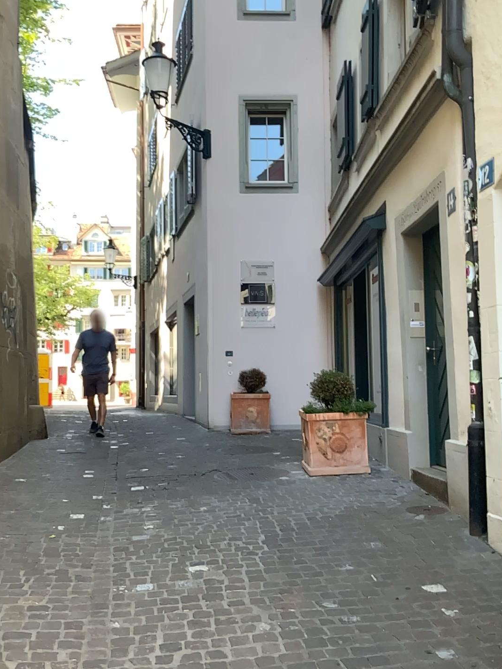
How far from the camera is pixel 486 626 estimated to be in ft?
10.8

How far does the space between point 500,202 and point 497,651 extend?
99.5 inches

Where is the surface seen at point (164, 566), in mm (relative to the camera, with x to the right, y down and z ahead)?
(-484, 1300, 4207)

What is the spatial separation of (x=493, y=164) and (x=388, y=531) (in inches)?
91.0

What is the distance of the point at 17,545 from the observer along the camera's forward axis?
4589 mm

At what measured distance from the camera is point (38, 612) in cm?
354

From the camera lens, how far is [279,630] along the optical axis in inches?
130

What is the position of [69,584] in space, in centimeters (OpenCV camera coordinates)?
(-95, 131, 393)

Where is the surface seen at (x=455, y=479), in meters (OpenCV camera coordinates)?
(1.35, 0.96, 4.96)

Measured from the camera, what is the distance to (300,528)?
4.88 m

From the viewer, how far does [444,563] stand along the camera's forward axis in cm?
410

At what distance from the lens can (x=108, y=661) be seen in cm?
302

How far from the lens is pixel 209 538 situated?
473cm

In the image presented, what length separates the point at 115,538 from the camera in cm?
478
